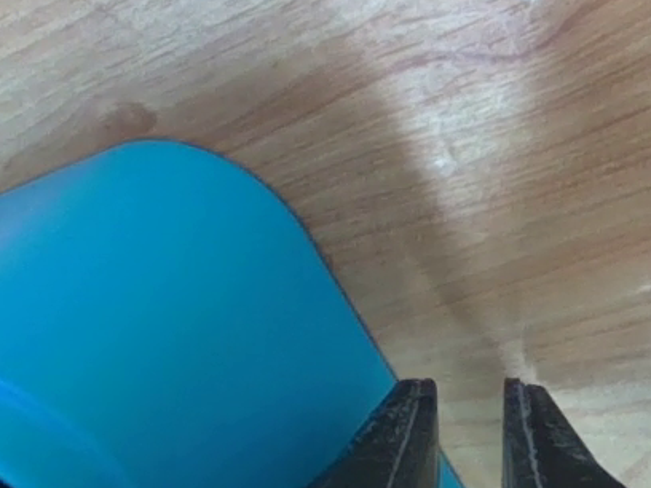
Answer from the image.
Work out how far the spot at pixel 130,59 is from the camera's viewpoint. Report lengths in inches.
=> 5.9 in.
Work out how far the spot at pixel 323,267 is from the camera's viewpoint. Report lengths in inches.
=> 6.1 in.
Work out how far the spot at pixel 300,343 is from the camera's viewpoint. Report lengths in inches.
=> 5.7 in.
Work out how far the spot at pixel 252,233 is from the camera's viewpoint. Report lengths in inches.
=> 5.7 in.
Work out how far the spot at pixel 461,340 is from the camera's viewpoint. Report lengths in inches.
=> 6.1 in.
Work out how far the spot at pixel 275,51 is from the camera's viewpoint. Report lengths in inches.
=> 5.5 in.
